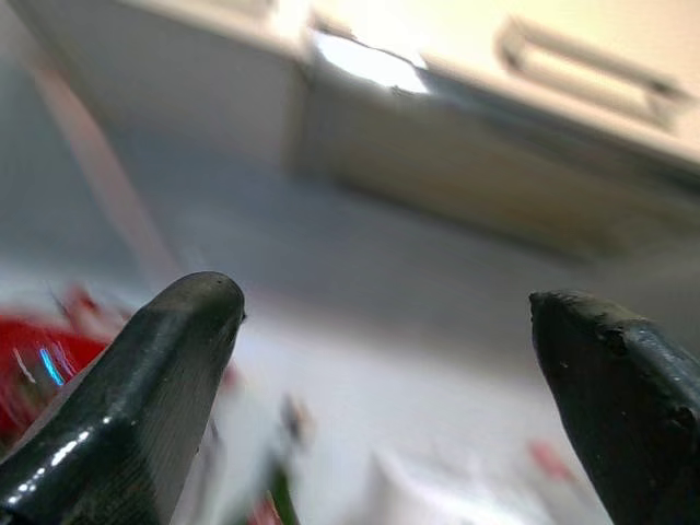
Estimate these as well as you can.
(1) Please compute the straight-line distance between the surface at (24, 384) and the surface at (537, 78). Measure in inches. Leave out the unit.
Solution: 21.7
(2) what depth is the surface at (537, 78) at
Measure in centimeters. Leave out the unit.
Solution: 43.8
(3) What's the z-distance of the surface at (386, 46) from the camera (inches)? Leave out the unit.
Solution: 16.8
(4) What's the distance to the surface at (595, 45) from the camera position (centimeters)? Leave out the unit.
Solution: 45.9
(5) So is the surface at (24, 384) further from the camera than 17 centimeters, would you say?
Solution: yes
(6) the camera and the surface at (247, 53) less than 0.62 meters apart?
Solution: yes
